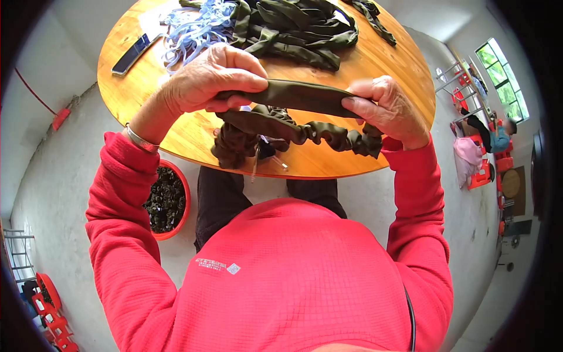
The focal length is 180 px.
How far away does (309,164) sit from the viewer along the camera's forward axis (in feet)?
1.02

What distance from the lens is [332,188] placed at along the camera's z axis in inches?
23.54

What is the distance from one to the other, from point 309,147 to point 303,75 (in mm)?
172

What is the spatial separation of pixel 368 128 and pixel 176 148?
12.27 inches

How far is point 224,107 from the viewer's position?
0.594 feet

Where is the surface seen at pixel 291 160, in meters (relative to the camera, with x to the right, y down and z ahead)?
(0.038, -0.024, 0.308)

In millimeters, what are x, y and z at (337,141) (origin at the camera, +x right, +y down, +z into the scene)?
(88, -43, 219)

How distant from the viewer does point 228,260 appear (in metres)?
0.19

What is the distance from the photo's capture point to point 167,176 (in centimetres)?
83.7

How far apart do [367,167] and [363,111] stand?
193 millimetres

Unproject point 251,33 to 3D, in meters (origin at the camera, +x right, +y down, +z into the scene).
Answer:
(-0.043, -0.343, 0.338)

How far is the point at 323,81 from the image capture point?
354mm

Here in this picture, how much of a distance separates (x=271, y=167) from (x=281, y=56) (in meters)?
0.26

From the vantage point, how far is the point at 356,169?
321 millimetres

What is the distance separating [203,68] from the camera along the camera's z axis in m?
0.14

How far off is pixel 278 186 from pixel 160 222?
675 mm

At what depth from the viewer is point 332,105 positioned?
18.0cm
